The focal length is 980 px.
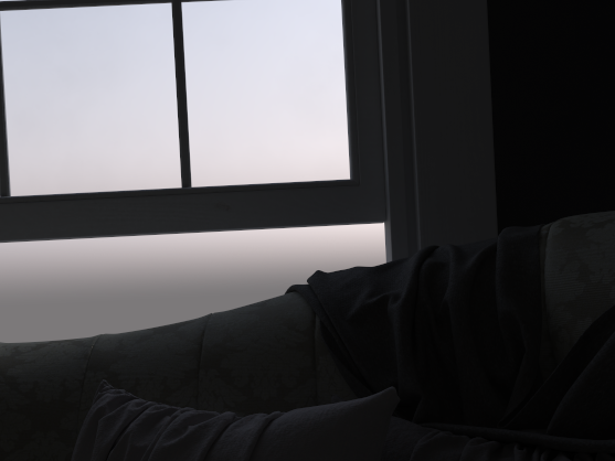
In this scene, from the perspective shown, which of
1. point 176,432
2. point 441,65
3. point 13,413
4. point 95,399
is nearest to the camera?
point 176,432

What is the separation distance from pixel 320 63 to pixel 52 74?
633 millimetres

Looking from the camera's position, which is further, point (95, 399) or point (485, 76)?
point (485, 76)

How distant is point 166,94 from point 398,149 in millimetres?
561

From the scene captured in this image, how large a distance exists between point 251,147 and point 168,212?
9.9 inches

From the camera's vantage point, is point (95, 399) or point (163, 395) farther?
point (163, 395)

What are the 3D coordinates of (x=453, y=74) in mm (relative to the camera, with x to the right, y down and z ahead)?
(329, -351, 2272)

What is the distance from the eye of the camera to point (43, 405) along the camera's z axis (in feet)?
5.47

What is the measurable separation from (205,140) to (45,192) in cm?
40

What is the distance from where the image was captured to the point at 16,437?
1632 millimetres

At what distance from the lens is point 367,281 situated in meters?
1.75

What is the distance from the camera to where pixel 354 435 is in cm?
131

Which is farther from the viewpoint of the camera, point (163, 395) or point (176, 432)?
point (163, 395)

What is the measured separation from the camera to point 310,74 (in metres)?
2.36

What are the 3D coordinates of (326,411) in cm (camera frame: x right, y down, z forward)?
(3, 25, 134)

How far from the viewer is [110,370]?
5.62 ft

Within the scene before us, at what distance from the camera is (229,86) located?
7.71 feet

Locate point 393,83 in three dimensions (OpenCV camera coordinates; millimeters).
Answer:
(196, -335, 2291)

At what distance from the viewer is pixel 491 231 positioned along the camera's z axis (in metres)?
2.25

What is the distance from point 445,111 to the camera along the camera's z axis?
7.43ft

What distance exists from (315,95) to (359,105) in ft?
0.36

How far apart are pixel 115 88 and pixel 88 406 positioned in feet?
3.05

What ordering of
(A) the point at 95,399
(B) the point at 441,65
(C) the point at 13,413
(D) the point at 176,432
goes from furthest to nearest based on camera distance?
(B) the point at 441,65
(C) the point at 13,413
(A) the point at 95,399
(D) the point at 176,432
